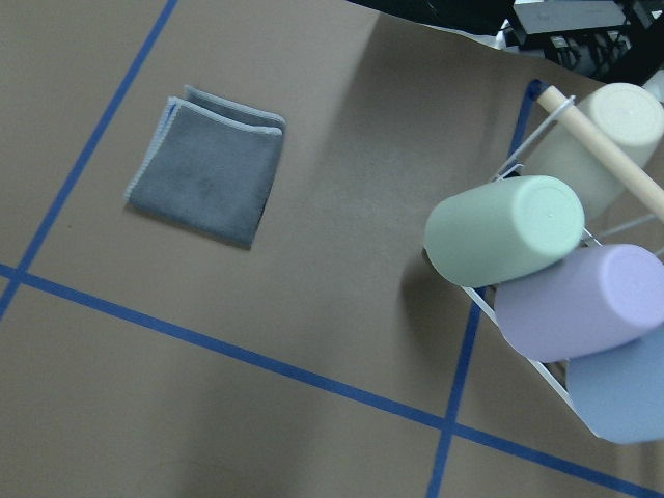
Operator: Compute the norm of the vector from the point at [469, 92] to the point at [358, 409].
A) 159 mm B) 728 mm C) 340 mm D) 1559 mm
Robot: C
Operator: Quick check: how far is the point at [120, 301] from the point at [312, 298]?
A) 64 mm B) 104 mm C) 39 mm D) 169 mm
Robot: D
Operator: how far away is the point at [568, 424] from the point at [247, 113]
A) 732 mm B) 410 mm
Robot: B
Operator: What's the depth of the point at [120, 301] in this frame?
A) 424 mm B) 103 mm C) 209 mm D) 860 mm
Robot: A
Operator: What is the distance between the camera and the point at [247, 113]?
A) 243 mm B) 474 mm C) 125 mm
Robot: B
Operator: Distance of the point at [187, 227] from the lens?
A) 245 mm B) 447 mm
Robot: B
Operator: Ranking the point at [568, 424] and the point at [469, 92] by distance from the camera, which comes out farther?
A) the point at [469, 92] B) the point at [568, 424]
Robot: A
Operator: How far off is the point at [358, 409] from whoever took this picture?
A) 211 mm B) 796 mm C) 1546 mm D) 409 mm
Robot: D
